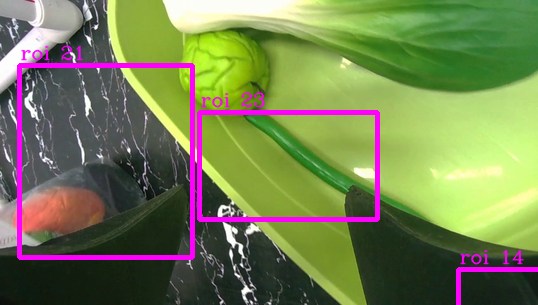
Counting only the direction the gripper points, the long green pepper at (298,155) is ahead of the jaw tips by 7.1 centimetres.
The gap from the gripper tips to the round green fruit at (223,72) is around 9.4 centimetres.
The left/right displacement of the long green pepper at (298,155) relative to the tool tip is 2.8 centimetres right.
